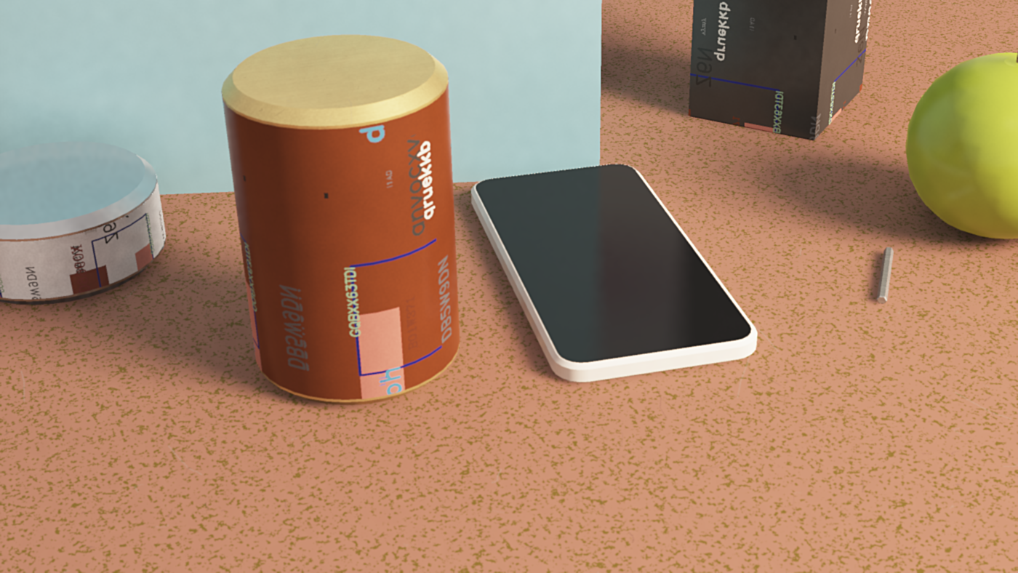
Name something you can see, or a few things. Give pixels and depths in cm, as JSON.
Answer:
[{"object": "can", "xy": [345, 214], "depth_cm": 45.8}, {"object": "phone", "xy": [608, 275], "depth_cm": 55.7}]

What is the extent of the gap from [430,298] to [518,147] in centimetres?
17.1

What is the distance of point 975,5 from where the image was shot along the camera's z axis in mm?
842

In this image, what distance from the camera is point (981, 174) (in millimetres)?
556

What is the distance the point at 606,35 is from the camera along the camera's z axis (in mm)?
811

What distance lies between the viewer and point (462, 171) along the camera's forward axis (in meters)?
0.65

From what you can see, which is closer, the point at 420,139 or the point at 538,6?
the point at 420,139

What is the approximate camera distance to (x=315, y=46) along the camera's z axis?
0.49m

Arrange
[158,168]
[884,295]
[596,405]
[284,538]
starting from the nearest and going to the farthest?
1. [284,538]
2. [596,405]
3. [884,295]
4. [158,168]

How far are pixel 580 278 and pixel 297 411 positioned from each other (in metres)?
0.12

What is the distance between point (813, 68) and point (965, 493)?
270 millimetres

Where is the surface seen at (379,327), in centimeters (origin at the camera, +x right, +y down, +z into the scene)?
(-4.3, 1.4, 48.1)

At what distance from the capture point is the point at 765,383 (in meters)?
0.51

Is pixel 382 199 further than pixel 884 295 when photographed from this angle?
No

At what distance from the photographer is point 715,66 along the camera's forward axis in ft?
2.26

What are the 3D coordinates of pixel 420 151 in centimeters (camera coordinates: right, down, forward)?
(-2.8, -4.3, 46.1)

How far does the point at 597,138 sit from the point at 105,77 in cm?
21.5

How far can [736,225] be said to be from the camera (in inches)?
23.95
